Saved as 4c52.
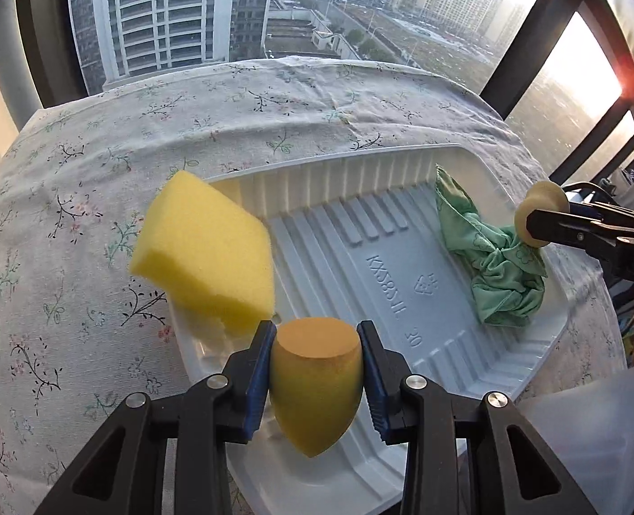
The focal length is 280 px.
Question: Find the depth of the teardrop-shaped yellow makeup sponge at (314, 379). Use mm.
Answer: 89 mm.

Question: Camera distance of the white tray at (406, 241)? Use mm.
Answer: Estimated at 194 mm.

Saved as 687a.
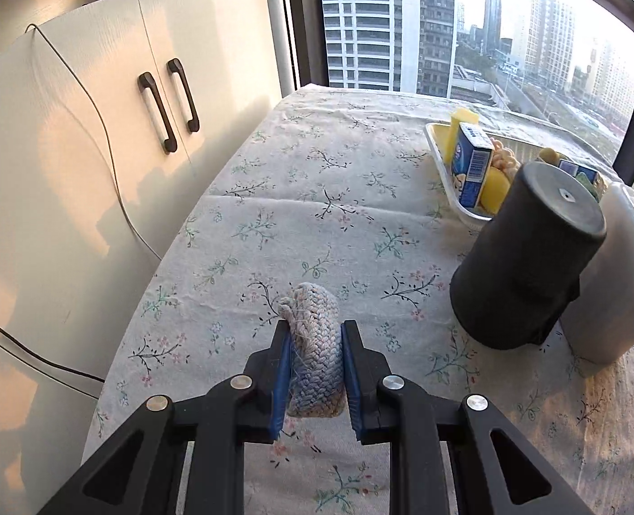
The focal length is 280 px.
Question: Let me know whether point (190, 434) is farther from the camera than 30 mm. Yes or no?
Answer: yes

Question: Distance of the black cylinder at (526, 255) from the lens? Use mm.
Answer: Close to 119 mm.

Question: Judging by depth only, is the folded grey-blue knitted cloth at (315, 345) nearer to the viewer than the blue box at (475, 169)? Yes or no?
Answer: yes

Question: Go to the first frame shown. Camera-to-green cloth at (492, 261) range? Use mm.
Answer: The depth is 167 mm.

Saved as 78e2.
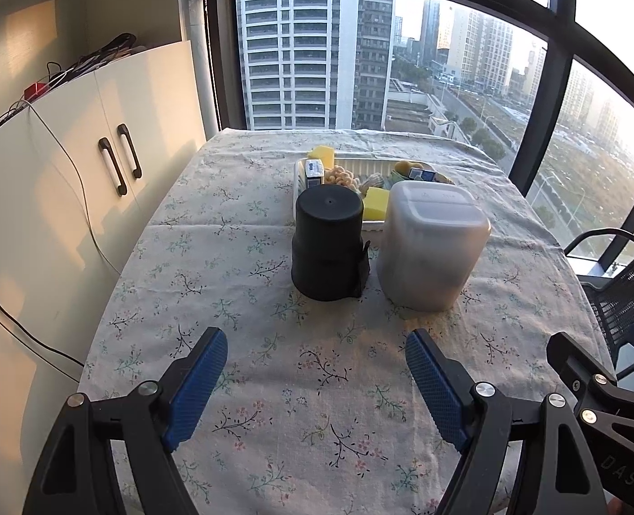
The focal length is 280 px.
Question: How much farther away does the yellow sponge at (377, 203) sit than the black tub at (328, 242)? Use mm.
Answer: The yellow sponge at (377, 203) is 147 mm farther back.

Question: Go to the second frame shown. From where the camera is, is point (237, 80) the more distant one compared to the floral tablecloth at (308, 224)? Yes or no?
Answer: yes

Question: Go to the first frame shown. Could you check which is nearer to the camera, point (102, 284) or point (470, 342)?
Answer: Should be point (102, 284).

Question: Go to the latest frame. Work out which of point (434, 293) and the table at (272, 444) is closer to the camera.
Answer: The table at (272, 444) is closer.

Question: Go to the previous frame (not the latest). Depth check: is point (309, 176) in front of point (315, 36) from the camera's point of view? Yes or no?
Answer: yes

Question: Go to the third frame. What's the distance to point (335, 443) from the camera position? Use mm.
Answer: I'd say 218 mm.

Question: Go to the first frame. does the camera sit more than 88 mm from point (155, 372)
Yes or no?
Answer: yes

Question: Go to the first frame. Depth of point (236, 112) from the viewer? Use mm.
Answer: Looks like 226 mm.

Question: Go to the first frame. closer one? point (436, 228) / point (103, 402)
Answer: Point (103, 402) is nearer the lens.

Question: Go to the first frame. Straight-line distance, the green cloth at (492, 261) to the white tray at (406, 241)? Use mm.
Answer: approx 65 mm

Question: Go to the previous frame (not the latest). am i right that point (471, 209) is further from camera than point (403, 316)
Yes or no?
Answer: yes

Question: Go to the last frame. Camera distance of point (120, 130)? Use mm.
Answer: Point (120, 130) sits about 402 mm away.

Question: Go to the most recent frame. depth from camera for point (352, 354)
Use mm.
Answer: Point (352, 354) sits about 283 mm away.

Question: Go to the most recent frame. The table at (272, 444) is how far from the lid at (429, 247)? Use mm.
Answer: roughly 243 mm

